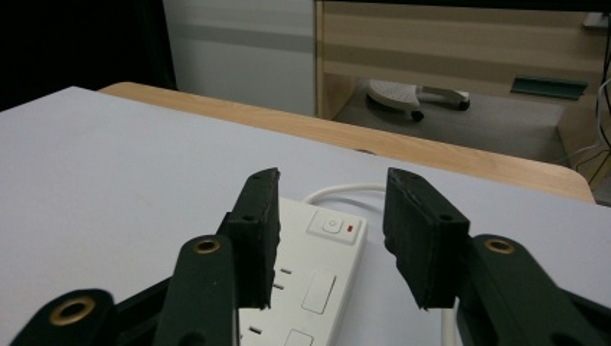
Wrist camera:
The spot at (545, 26) vs the spot at (536, 304): how much deeper into the scene is the first?
about 981 mm
What's the camera depth reading for the power strip seen at (317, 267)?
about 214 mm
please estimate depth for the spot at (224, 98)
about 1752 mm
Camera distance of the spot at (51, 216)?
about 297 mm
